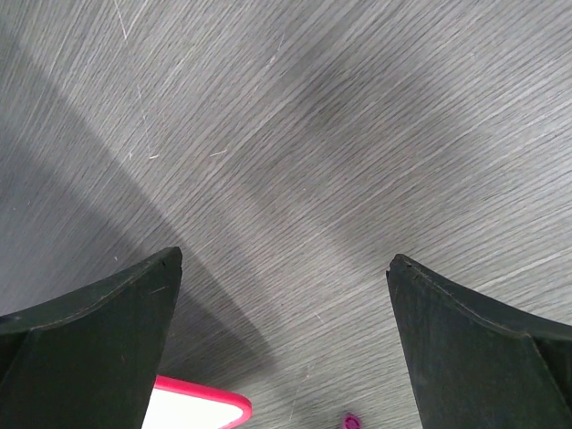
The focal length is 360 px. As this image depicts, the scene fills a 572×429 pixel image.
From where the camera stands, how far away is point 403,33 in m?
0.15

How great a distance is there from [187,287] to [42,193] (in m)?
0.14

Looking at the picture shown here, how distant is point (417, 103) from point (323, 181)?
0.190ft

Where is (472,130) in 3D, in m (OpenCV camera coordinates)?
(0.080, -0.036, 0.152)

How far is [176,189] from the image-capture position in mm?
224

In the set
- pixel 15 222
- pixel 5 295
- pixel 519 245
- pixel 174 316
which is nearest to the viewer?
pixel 519 245

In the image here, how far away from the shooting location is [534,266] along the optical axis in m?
0.16

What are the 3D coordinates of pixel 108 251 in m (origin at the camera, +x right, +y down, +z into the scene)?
(-0.134, 0.028, 0.269)

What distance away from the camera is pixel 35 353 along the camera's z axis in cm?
6.4

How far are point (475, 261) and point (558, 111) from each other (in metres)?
0.07

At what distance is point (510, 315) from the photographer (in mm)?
80

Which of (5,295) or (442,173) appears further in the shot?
(5,295)

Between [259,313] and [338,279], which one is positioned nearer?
[338,279]

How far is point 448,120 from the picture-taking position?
154mm

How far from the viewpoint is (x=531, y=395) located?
0.06 metres

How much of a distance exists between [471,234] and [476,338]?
0.332 ft

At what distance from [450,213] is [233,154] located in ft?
0.38

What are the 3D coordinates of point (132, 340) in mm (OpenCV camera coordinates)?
(-45, 37, 104)

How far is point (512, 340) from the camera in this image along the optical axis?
6.6 centimetres

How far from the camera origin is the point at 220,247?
22.7 centimetres

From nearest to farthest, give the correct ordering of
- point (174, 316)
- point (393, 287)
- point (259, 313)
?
point (393, 287), point (259, 313), point (174, 316)

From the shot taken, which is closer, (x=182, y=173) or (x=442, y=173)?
(x=442, y=173)

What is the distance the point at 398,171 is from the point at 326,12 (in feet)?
0.26
